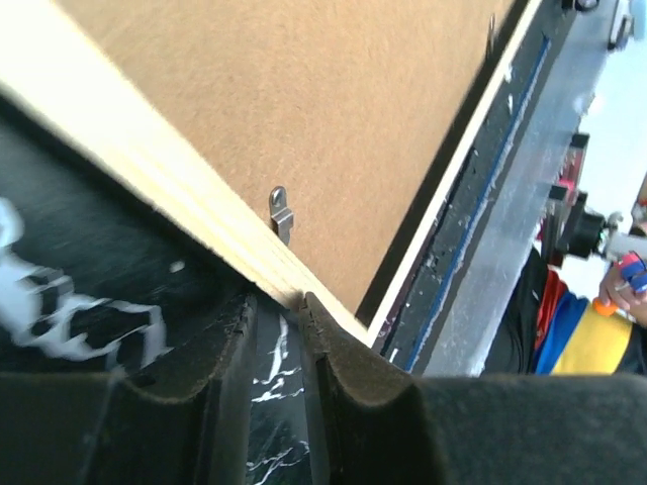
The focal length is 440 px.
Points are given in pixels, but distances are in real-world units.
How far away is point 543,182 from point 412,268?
514mm

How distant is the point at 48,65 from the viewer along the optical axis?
0.245ft

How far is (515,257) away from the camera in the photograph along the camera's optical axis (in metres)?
0.718

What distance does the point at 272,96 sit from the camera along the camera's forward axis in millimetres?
133

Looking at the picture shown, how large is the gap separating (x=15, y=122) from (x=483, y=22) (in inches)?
10.52

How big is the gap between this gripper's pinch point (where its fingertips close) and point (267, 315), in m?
0.024

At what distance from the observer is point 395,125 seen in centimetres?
21.1

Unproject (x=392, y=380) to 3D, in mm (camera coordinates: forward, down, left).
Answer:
(76, 24, -12)

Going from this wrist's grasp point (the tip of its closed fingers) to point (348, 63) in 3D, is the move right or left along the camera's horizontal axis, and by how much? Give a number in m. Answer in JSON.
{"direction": "right", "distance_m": 0.025}

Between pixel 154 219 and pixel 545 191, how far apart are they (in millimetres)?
793

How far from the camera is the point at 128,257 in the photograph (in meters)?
0.107

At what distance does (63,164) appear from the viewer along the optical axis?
0.086 metres

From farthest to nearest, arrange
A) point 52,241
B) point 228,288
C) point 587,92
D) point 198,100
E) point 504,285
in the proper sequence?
point 587,92 > point 504,285 > point 228,288 > point 198,100 > point 52,241

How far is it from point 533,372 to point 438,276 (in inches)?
32.72

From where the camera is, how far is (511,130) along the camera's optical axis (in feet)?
1.362

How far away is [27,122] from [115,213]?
2.8cm

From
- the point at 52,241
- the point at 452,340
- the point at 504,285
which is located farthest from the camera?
the point at 504,285

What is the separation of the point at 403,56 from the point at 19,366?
184 mm

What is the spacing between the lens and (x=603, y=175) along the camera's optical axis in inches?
86.34

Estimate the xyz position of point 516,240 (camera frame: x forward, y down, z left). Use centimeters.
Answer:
(67.5, -0.2, -28.3)

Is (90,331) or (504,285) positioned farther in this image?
(504,285)

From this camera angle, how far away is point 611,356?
101.8cm

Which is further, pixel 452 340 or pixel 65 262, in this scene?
pixel 452 340

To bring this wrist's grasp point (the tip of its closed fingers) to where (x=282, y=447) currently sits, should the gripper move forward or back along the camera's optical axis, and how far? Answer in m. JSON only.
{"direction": "forward", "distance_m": 0.072}

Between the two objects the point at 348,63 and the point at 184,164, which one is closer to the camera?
the point at 184,164

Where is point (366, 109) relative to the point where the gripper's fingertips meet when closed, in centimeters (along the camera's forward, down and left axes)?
(3.4, -7.4, -3.4)

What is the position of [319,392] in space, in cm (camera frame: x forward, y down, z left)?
(8.7, 3.0, 0.1)
